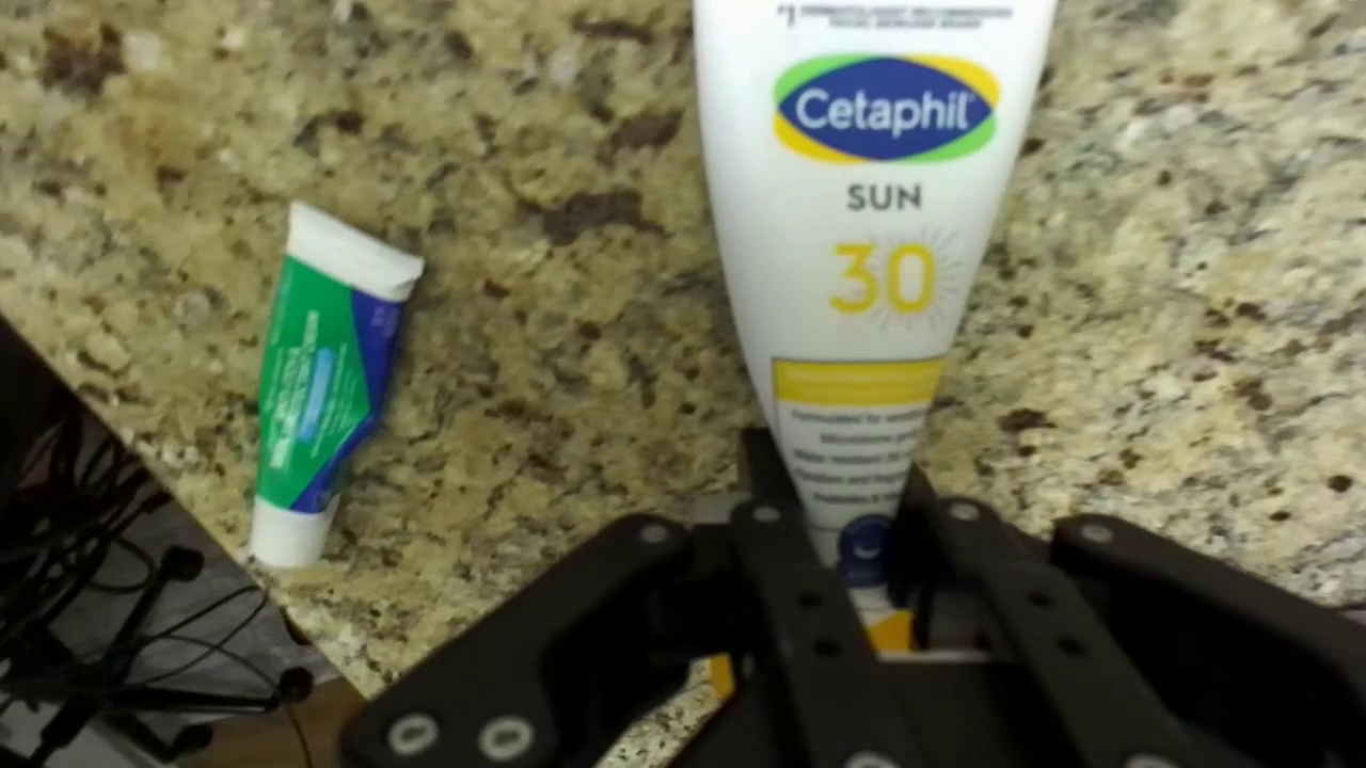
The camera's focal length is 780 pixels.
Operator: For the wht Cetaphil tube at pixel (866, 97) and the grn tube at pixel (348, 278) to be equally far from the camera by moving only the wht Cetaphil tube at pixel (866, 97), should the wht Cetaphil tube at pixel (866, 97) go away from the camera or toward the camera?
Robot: Away from the camera
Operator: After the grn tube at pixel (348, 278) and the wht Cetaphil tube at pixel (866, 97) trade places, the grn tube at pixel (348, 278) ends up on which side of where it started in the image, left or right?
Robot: Right
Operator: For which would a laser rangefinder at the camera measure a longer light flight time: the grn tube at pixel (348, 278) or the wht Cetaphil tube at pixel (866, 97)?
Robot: The grn tube
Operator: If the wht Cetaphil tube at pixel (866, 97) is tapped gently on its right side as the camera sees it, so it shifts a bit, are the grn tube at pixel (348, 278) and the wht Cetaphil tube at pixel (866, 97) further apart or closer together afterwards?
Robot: Closer together
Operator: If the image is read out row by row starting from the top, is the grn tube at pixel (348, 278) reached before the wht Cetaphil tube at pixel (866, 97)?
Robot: No
